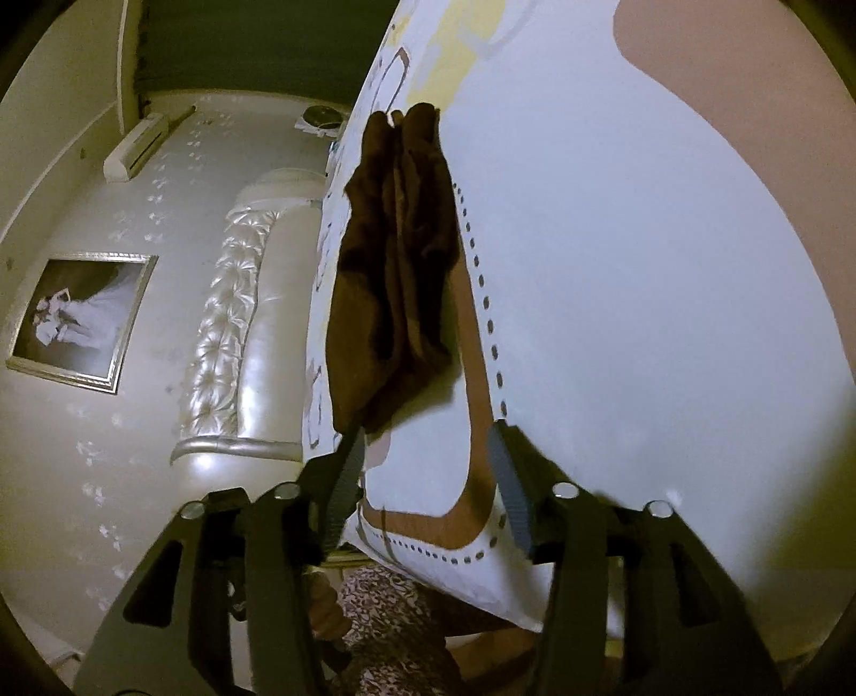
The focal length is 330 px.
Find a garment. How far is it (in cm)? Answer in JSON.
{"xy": [396, 268], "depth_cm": 17.0}
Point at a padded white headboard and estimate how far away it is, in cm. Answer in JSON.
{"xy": [235, 321], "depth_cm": 121.0}
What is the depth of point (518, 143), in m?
0.128
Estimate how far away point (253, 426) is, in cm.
102.1
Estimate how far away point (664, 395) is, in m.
0.065
